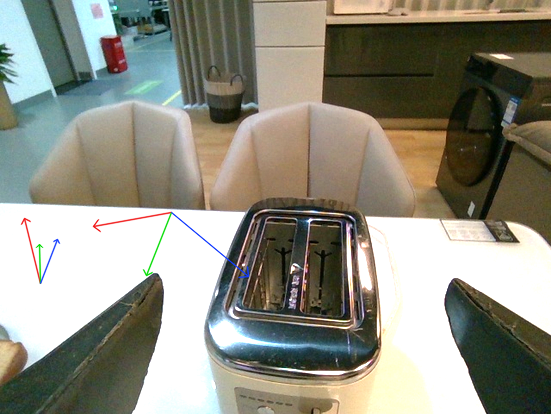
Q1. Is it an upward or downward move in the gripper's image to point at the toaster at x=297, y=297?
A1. down

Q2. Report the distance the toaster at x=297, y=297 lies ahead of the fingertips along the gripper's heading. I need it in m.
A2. 0.154

